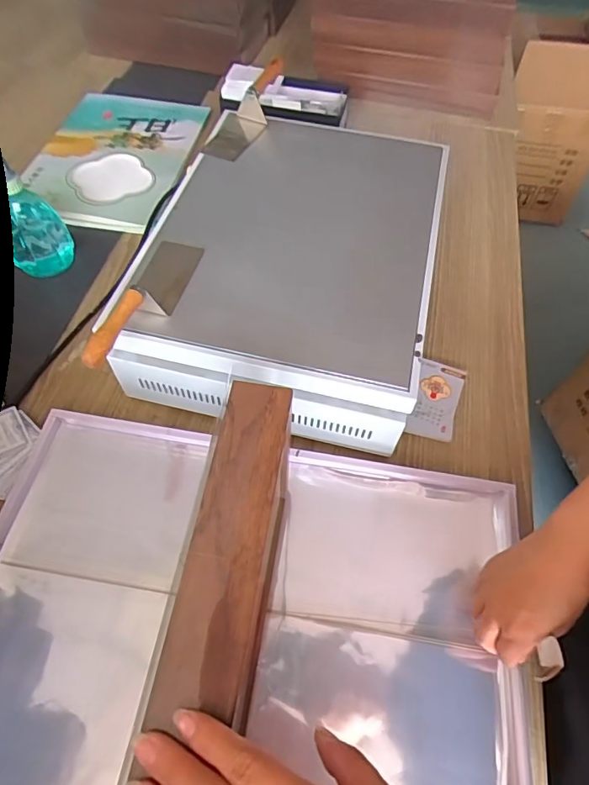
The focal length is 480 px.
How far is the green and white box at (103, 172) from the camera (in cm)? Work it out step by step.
Edge pixels: (154, 100), (69, 226)
Real size: about 24.9 cm
Size in pixels = sqrt((154 - 69)^2 + (226 - 100)^2) = 152 px
Depth = focal length * real size / size in pixels = 480 * 24.9 / 152 = 78.6 cm
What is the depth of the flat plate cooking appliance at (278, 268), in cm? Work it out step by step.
Edge pixels: (110, 302), (422, 354)
Real size: about 39.4 cm
Size in pixels = sqrt((422 - 110)^2 + (354 - 302)^2) = 316 px
Depth = focal length * real size / size in pixels = 480 * 39.4 / 316 = 59.8 cm
